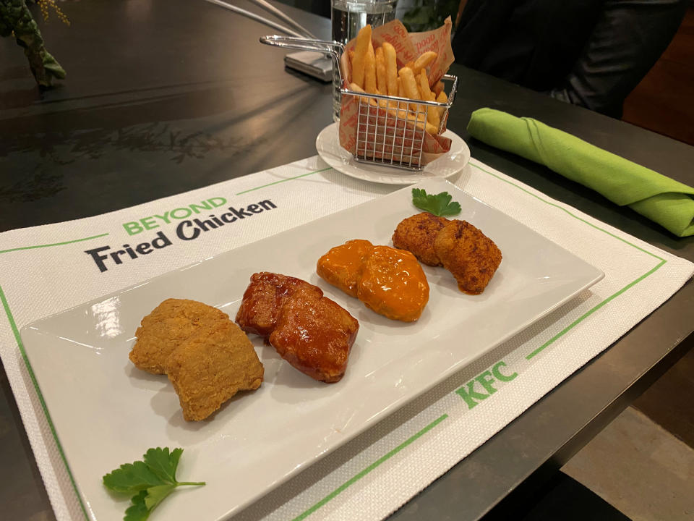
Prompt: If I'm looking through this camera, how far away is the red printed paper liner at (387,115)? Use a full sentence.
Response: In camera coordinates, the red printed paper liner at (387,115) has a depth of 473 mm.

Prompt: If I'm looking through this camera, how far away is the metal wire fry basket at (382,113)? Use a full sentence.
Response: In camera coordinates, the metal wire fry basket at (382,113) has a depth of 474 mm.

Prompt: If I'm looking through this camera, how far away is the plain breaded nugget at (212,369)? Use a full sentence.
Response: In camera coordinates, the plain breaded nugget at (212,369) has a depth of 299 mm.

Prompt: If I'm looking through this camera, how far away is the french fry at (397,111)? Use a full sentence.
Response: In camera coordinates, the french fry at (397,111) has a depth of 468 mm.

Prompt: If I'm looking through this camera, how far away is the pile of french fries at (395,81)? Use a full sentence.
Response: In camera coordinates, the pile of french fries at (395,81) has a depth of 491 mm.

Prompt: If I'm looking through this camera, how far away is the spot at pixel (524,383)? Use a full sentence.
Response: In camera coordinates, the spot at pixel (524,383) has a depth of 335 mm.

